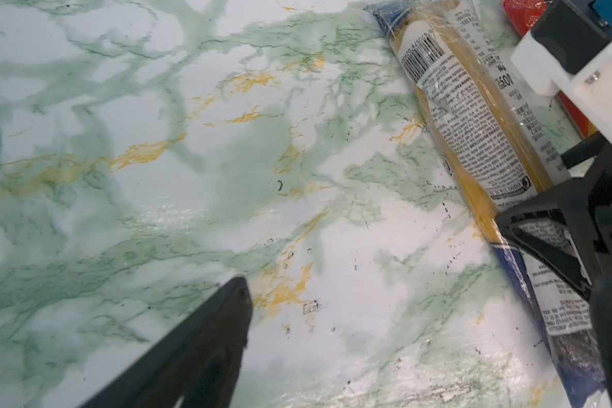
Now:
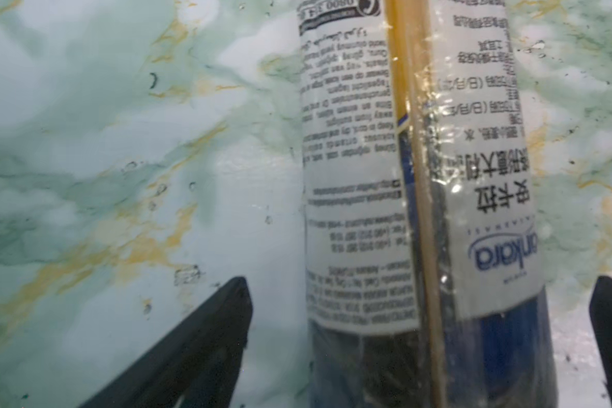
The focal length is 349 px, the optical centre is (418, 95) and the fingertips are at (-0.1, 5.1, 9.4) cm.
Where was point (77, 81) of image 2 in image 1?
[230, 188]
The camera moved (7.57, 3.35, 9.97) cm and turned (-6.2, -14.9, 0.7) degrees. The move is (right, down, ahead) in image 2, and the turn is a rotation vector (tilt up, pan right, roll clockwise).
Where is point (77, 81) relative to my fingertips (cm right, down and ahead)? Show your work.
Match in image 1: (230, 188)
Lens distortion: small
Corrected for the turn = (230, 188) rotated by (6.2, 14.9, -0.7) degrees = (338, 143)
Disparity in x = 338 - 77 = 261 px
Pixels from centre = 338 - 418 = -80 px
Depth = (focal length * move right - pixels from centre * move ahead) / disparity = (349 * 7.57 - (-80) * 9.97) / 261 = (2641.93 - (-797.6)) / 261 = 3439.53 / 261 = 13.2 cm
Right of the camera = (x - centre x) * depth / focal length = (77 - 418) * 13.2 / 349 = -12.9 cm
Down from the camera = (y - centre y) * depth / focal length = (81 - 95) * 13.2 / 349 = -0.5 cm
From the fingertips = (right, down, depth) - fingertips = (-12.9, -0.5, 13.2) - (-0.1, 5.1, 9.4) = (-12.8, -5.6, 3.8) cm
Between the fingers? no
